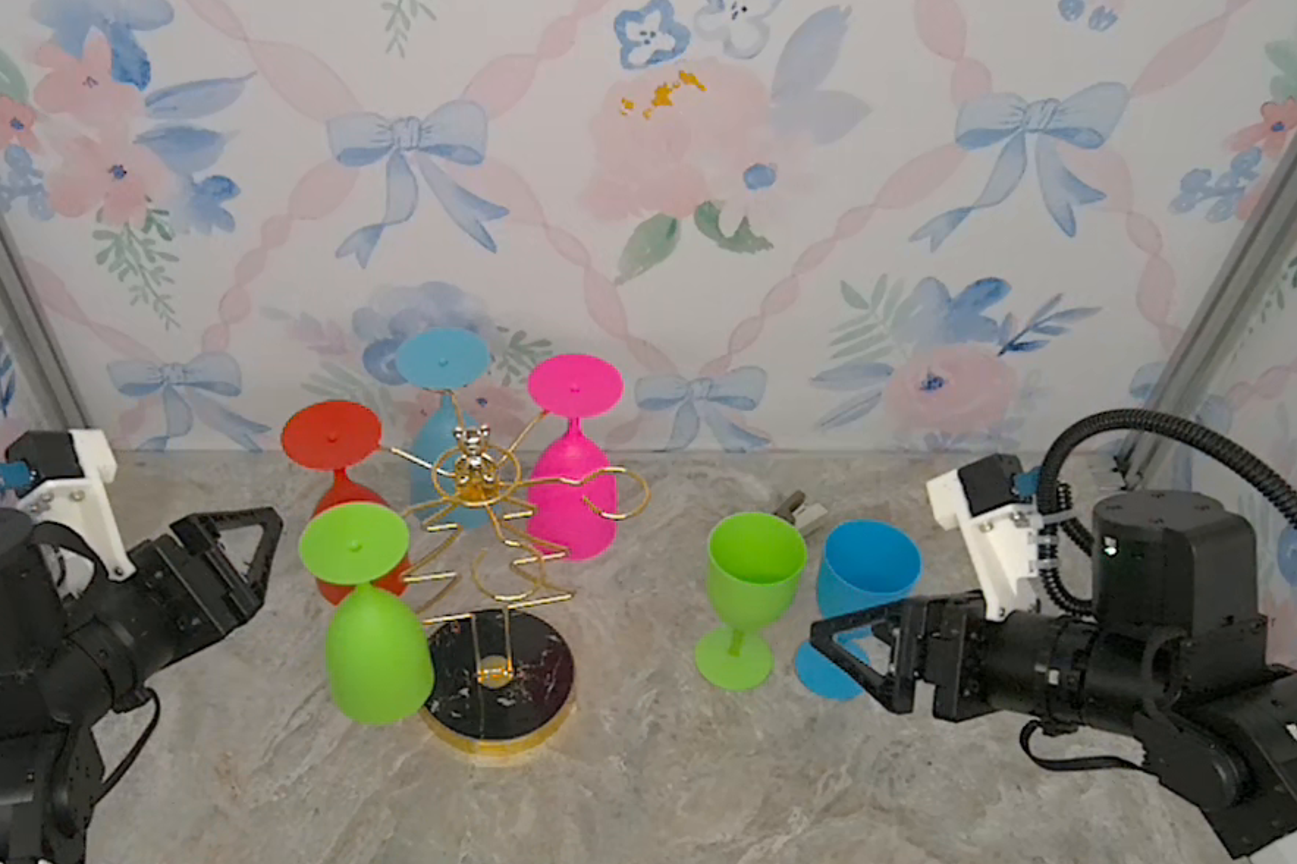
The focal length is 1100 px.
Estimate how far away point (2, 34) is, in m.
0.907
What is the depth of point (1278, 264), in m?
1.033
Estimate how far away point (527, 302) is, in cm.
111.9
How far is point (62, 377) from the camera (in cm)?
115.9
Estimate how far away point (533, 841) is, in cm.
94.8
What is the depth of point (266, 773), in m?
0.989
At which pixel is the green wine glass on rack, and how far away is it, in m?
(377, 656), 0.818 m
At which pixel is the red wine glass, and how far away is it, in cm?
(336, 436), 82.7 cm
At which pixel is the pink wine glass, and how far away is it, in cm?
(575, 481), 80.7 cm
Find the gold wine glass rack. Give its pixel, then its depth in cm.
(501, 674), 102.4 cm
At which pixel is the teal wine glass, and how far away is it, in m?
(442, 363), 0.881 m
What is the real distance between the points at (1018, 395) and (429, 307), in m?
0.651
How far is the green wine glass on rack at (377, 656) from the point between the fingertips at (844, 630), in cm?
34.0
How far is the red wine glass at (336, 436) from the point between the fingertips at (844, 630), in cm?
39.7
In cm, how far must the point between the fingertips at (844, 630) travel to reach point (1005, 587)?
10.9
